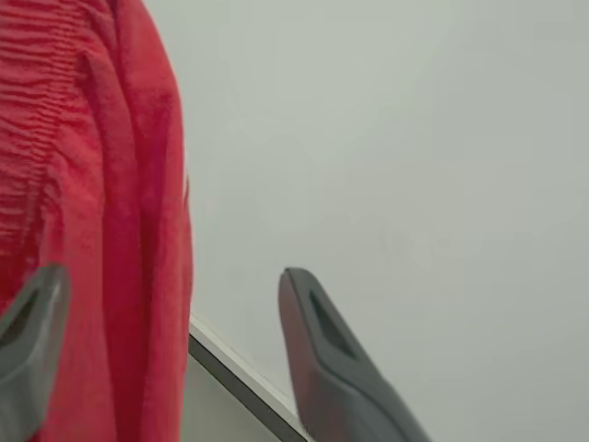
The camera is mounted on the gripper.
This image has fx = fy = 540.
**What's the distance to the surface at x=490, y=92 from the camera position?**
I'd say 22.5 inches.

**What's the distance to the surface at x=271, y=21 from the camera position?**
I'd say 28.9 inches.

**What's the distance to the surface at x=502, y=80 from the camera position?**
I'd say 22.1 inches.

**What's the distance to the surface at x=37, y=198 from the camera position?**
I'd say 4.1 inches.

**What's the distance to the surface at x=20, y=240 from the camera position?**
I'd say 4.1 inches.

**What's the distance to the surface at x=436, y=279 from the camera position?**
I'd say 25.2 inches.

